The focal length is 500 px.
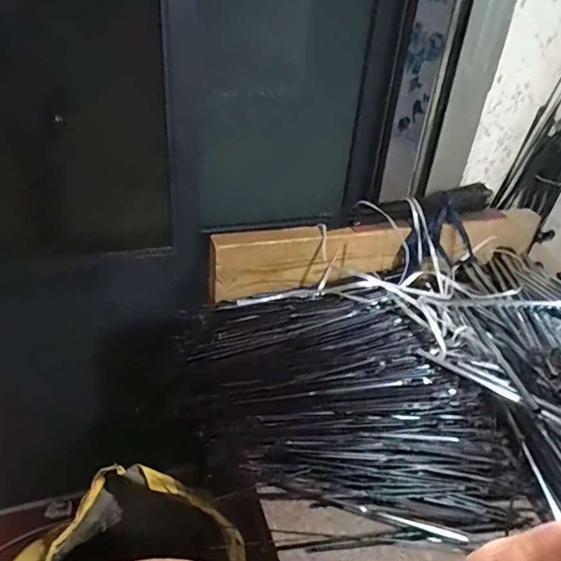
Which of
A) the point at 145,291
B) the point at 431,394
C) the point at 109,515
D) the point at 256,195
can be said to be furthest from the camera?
the point at 256,195

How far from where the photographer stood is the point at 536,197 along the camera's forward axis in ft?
2.907

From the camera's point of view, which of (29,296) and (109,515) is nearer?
(109,515)

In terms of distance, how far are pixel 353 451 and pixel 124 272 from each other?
71.8cm

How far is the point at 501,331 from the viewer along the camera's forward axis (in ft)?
2.269

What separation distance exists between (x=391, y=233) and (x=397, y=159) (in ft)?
1.051

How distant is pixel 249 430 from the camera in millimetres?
567

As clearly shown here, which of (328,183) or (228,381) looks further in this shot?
(328,183)

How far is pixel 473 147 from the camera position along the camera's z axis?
810 millimetres

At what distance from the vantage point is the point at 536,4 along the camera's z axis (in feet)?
2.311

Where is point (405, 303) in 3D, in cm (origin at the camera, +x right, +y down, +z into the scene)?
(17.6, 3.2, 69.9)

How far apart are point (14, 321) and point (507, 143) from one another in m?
1.044

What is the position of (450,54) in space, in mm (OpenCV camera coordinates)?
(252, -336, 736)

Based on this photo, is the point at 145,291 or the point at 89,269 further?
the point at 145,291

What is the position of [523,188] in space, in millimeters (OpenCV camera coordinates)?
(430, -162, 877)

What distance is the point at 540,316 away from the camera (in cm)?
67.1

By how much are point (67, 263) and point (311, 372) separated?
2.087 feet

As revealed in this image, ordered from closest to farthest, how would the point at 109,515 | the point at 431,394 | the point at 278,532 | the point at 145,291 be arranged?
the point at 278,532, the point at 431,394, the point at 109,515, the point at 145,291

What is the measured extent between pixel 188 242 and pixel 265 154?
0.481 m

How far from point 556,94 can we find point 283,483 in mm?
737

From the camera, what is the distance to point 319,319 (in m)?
0.687

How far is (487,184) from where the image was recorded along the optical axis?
88.1 centimetres

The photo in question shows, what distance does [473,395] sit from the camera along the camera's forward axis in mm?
604
